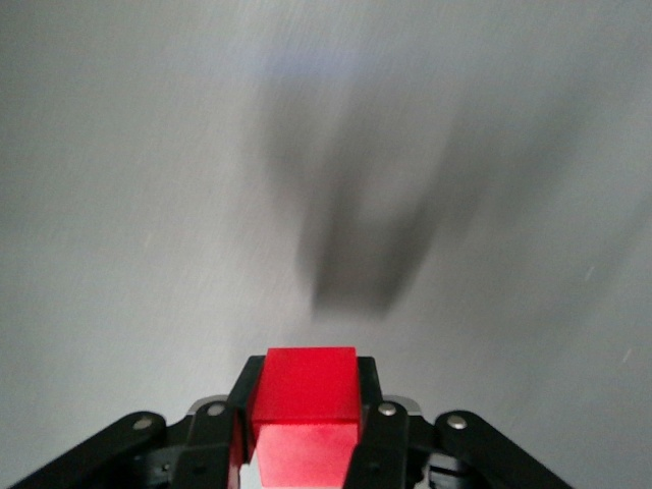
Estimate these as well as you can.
**Does the camera see the spot at pixel (109, 291) at a greater distance than the spot at pixel (64, 424)? (Y/N)**
N.

**What depth does the camera see the red cube at?**
Approximately 12.6 cm.

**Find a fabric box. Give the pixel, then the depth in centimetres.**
The camera can't see the fabric box from here.

